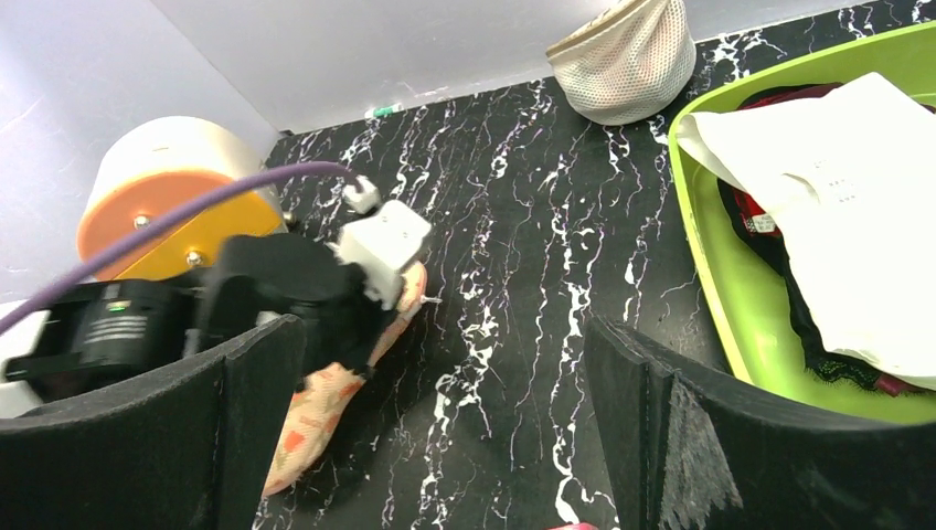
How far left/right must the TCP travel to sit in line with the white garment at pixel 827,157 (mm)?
268 millimeters right to line up with the white garment at pixel 827,157.
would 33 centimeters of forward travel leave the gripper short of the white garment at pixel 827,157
No
